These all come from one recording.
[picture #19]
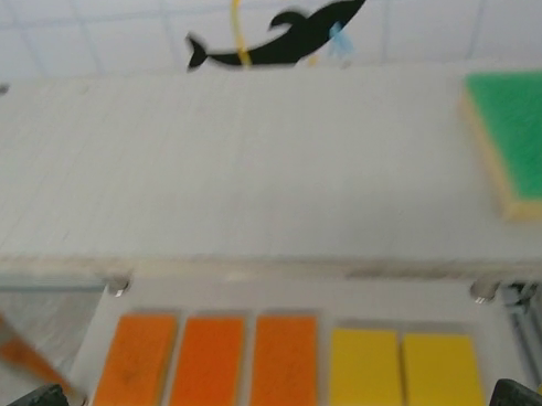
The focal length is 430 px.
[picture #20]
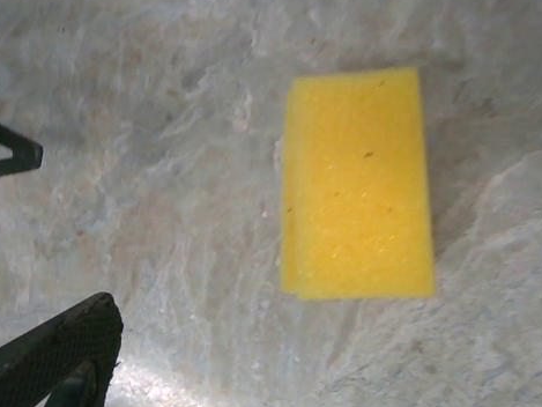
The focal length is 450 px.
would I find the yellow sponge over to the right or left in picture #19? right
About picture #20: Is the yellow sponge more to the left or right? right
